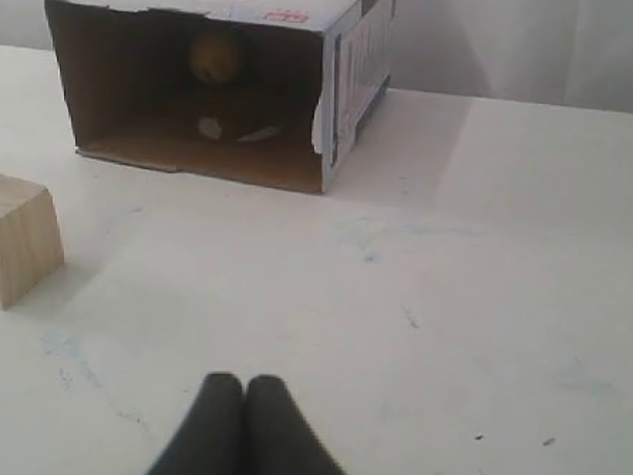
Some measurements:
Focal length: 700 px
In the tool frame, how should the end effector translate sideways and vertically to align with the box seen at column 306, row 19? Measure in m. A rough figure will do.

0.05 to the right, 0.04 up

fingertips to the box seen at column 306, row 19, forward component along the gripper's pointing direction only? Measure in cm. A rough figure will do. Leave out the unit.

43

